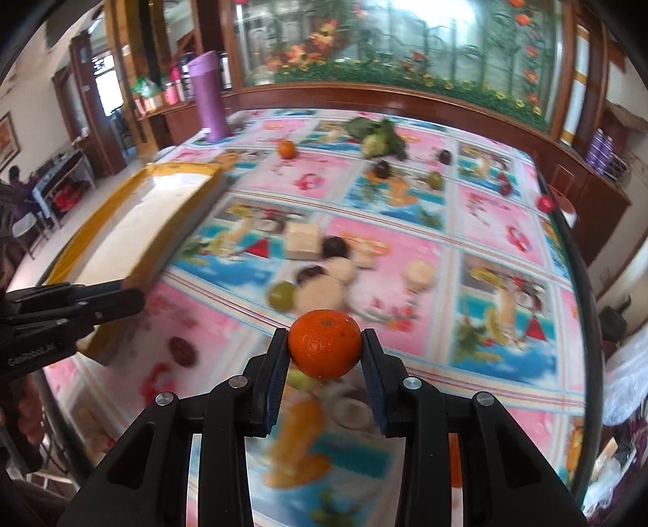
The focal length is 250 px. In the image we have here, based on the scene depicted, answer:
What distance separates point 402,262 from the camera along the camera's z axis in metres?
0.23

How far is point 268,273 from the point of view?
0.23 m

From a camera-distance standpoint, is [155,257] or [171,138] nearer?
[155,257]

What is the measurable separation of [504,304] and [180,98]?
6.747ft

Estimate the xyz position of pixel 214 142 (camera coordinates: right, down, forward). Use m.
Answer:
(-0.246, -0.293, 0.476)

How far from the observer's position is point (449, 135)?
1.266 feet

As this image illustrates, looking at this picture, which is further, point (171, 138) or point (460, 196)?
point (171, 138)

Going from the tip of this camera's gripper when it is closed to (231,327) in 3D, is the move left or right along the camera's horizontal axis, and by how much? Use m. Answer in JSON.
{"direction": "left", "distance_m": 0.076}

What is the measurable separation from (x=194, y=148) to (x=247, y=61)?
114.3 cm

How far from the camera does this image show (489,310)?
18.5 cm

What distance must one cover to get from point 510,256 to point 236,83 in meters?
1.62

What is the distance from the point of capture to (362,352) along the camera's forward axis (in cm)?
10.9

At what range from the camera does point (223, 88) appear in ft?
4.03

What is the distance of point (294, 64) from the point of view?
0.99 meters

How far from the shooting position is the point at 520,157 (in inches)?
13.30

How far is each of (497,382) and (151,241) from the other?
1.107ft

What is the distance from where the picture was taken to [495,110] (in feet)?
2.54

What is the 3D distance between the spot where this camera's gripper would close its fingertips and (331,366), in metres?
0.03

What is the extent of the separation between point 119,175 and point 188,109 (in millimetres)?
2438

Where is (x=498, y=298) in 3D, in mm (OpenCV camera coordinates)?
(167, 26, 192)

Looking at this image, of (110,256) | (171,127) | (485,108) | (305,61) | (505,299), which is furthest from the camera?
(171,127)

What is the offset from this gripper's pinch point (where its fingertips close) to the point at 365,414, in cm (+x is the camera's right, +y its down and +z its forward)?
(2.7, 5.9, 1.5)

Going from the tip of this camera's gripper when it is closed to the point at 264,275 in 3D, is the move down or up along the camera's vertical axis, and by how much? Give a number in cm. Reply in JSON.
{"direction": "up", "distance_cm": 3.3}

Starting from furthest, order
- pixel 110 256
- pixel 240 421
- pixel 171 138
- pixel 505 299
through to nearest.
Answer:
pixel 171 138
pixel 110 256
pixel 505 299
pixel 240 421

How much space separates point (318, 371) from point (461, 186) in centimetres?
33.7

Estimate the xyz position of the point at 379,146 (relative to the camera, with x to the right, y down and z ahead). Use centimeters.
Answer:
(8.9, -19.1, 34.4)
